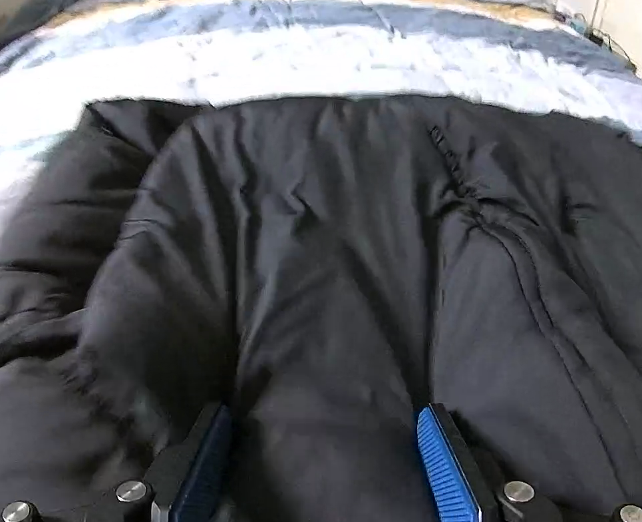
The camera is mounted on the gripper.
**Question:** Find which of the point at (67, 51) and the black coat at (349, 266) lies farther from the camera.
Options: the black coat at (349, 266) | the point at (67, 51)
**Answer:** the point at (67, 51)

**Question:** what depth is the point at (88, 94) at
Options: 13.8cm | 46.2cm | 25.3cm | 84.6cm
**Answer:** 46.2cm

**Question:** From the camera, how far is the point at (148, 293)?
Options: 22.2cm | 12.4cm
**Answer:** 12.4cm

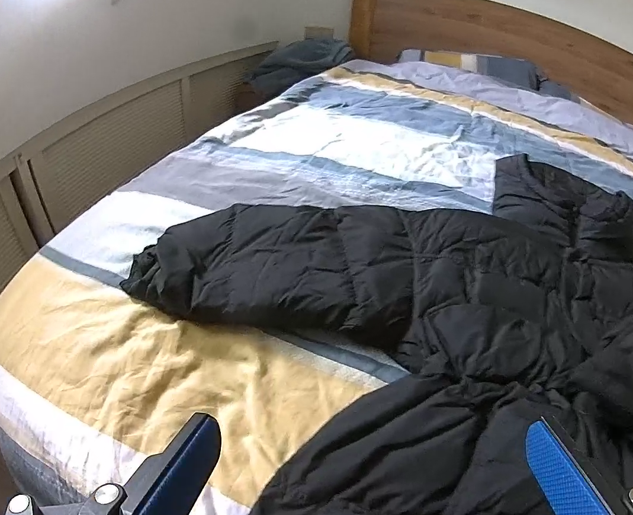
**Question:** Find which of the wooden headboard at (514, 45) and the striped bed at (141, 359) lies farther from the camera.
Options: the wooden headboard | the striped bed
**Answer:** the wooden headboard

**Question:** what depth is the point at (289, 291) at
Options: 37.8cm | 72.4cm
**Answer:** 37.8cm

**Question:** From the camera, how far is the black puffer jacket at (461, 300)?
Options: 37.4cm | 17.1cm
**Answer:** 37.4cm

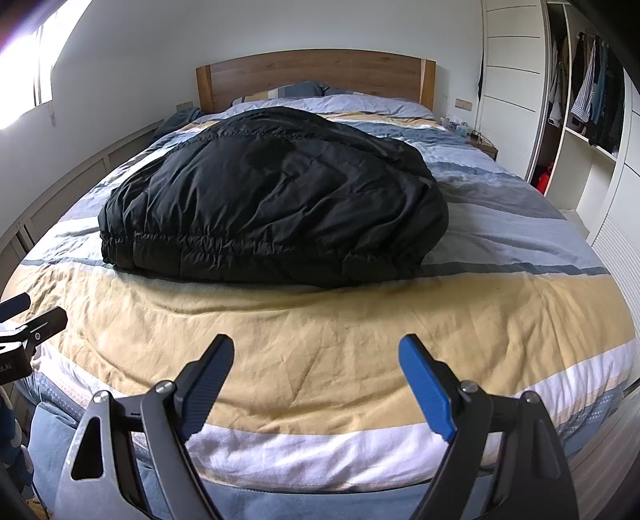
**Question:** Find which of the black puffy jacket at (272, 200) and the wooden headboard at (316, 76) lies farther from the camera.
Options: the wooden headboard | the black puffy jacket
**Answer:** the wooden headboard

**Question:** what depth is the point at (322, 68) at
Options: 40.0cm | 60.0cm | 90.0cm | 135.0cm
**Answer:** 135.0cm

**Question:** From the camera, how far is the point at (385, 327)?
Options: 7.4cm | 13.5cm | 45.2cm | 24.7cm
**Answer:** 24.7cm

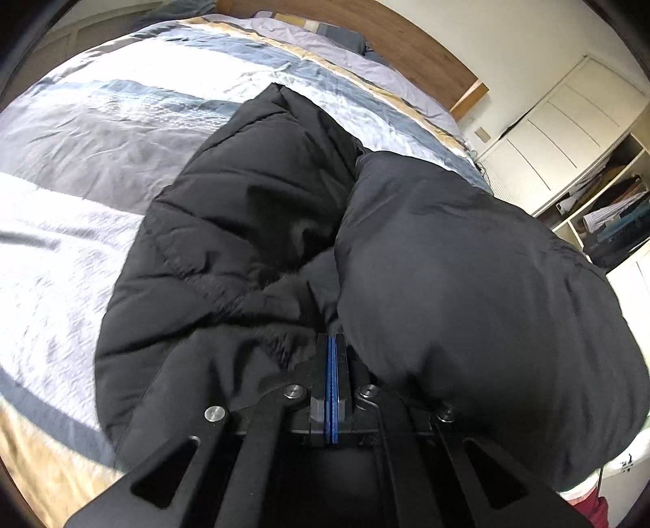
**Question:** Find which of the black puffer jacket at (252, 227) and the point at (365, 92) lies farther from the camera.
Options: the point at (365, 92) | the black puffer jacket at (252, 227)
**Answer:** the point at (365, 92)

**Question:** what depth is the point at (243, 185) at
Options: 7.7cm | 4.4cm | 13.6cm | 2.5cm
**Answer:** 13.6cm

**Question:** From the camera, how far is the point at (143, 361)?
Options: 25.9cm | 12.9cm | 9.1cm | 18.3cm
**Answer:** 9.1cm

